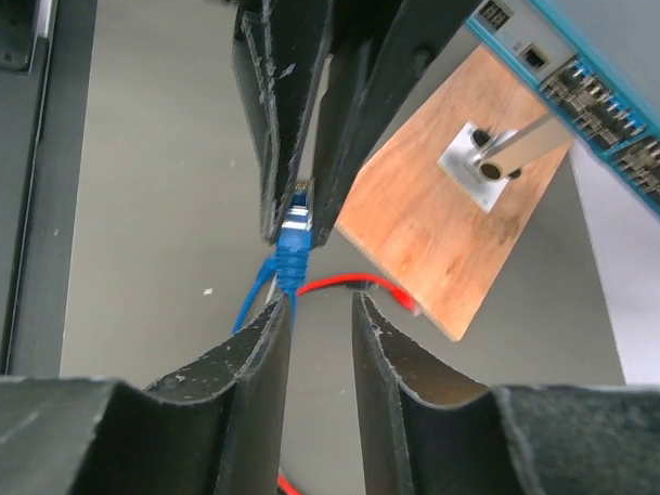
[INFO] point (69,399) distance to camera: 3.4 cm
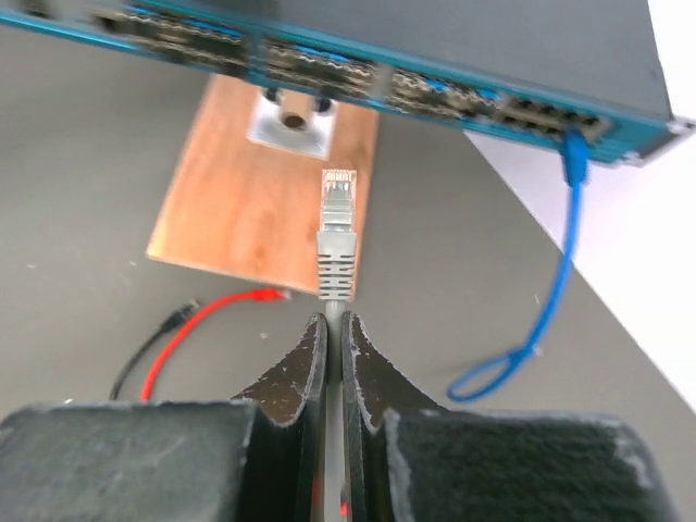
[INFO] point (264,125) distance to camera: 53.1 cm
